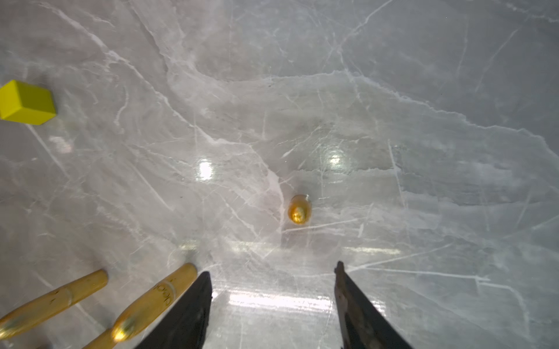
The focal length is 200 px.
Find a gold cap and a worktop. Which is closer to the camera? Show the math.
Gold cap: at (299, 210), depth ≈ 13.5 cm
Worktop: at (393, 90), depth ≈ 15.9 cm
Compare the depths: 13.5 < 15.9
Closer to the camera: gold cap
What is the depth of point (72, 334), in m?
0.22
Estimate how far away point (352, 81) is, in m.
0.17
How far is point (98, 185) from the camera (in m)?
0.21
